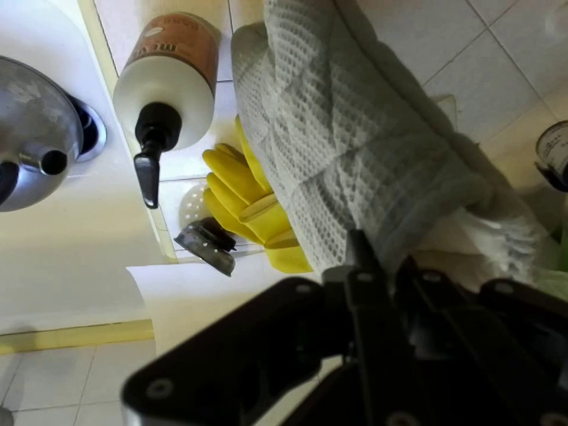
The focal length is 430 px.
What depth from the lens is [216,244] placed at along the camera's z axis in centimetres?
49.0

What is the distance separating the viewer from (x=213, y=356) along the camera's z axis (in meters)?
0.09

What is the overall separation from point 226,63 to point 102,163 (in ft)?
1.13

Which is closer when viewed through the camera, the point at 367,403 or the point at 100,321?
the point at 367,403

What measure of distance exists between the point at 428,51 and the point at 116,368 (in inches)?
22.57

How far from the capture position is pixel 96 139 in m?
0.63

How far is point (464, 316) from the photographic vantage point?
0.329 ft

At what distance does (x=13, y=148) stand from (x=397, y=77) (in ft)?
1.61

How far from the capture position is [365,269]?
0.436 feet

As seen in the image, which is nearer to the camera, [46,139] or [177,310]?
[46,139]

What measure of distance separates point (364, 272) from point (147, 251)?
480mm

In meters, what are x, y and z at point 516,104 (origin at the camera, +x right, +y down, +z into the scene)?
(0.246, -0.115, 0.454)

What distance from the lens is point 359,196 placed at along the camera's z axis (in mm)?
161

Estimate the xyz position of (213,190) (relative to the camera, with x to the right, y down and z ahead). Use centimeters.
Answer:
(-7.3, -2.4, 45.3)

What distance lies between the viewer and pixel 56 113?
1.830 feet

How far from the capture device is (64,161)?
1.726ft

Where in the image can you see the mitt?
(337, 123)

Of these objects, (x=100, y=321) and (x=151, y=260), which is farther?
(x=100, y=321)
